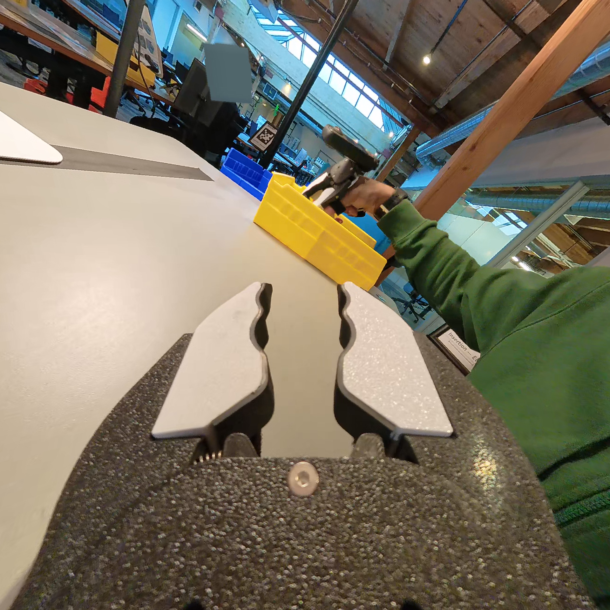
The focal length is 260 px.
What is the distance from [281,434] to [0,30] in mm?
2148

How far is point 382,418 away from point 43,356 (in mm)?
173

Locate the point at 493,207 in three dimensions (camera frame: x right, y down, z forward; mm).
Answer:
(3499, -1804, 4757)

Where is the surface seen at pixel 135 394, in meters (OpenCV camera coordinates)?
(-0.047, 0.025, 0.070)

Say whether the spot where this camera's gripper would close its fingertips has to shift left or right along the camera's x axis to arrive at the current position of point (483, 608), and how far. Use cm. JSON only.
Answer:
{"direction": "right", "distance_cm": 2.6}

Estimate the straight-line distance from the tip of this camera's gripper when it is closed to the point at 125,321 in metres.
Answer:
0.133

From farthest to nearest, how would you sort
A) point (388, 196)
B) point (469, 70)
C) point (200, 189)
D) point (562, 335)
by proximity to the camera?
point (469, 70), point (388, 196), point (200, 189), point (562, 335)

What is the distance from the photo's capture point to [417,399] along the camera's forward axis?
6.9cm

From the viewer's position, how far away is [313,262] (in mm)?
547

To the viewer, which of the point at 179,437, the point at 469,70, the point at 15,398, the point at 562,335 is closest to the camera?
the point at 179,437

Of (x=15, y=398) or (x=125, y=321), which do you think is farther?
(x=125, y=321)

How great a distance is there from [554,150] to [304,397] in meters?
4.522

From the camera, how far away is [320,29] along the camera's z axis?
487.2cm

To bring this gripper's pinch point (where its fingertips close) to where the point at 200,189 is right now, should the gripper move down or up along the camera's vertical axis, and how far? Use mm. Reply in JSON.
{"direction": "up", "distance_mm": 211}

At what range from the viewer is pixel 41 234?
0.192 m

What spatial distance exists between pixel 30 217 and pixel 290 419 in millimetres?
256

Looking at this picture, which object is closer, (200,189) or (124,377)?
(124,377)

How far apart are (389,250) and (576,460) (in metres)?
1.368

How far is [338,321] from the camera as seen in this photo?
1.337 feet

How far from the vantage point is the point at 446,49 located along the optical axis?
152.01 inches

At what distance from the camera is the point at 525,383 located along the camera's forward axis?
0.990 ft

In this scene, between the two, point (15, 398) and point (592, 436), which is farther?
point (592, 436)

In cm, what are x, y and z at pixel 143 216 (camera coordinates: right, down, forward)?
(-18.7, -10.3, 29.7)

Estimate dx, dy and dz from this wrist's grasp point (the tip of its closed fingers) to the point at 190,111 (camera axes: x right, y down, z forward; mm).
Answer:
(-757, -1265, 1545)

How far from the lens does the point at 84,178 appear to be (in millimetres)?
283

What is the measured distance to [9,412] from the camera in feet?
0.366

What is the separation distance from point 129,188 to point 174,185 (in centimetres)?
11.3
